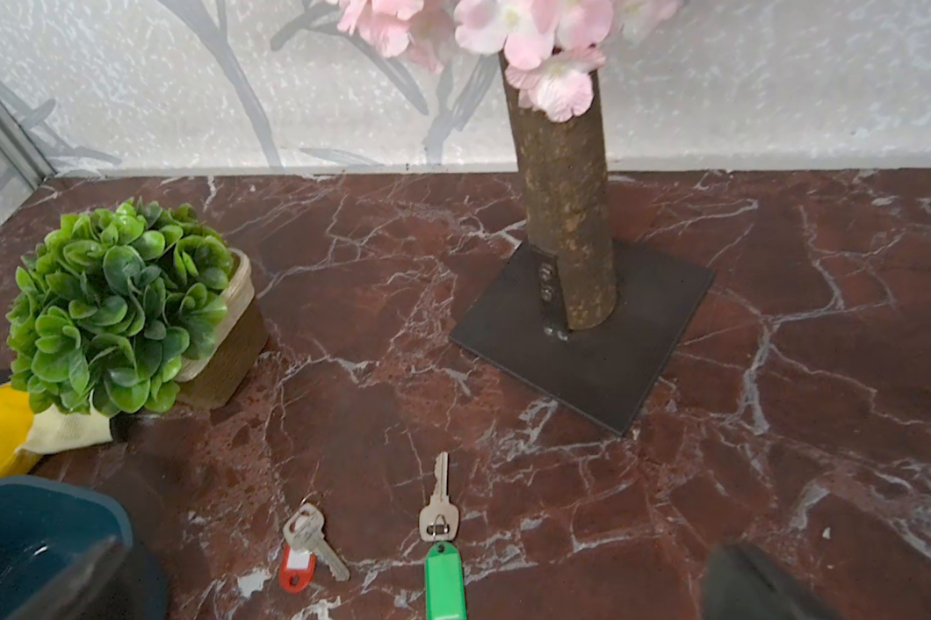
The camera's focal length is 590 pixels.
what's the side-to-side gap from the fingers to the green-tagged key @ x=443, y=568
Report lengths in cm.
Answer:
1.1 cm right
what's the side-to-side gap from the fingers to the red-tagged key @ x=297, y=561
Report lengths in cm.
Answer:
7.9 cm left
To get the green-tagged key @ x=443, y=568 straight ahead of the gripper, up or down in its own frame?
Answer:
down
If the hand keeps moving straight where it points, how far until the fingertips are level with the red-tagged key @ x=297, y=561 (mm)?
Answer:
around 179 mm
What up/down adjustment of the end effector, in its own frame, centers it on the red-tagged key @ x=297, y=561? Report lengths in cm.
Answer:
24.8 cm down
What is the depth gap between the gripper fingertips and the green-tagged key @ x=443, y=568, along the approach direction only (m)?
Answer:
around 0.162 m
